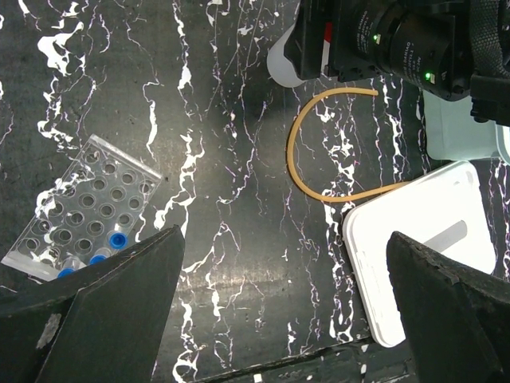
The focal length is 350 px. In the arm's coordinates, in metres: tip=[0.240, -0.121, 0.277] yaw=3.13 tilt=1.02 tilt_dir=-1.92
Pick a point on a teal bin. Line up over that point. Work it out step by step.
Teal bin: at (464, 140)
Going straight down, the gripper lands at: (174, 222)
Offset right in the picture ≈ 0.387 m
Offset up in the picture ≈ 0.116 m
Picture right, in the arm's axes = (cos(yaw), sin(yaw)) = (cos(3.13), sin(3.13)) = (-1.000, 0.012)
Picture up, in the arm's axes = (-sin(yaw), cos(yaw)) = (-0.012, -1.000)
Move = offset right × picture right + offset up × picture up = 0.387 × (-1.000, 0.012) + 0.116 × (-0.012, -1.000) = (-0.388, -0.111) m
Target = tip + move = (0.240, -0.121) + (-0.388, -0.111) = (-0.148, -0.232) m
Length of the move = √((-0.388)² + (-0.111)²) = 0.404 m
Lined up before the move (within 0.02 m)? 0.404 ≥ 0.02, so no
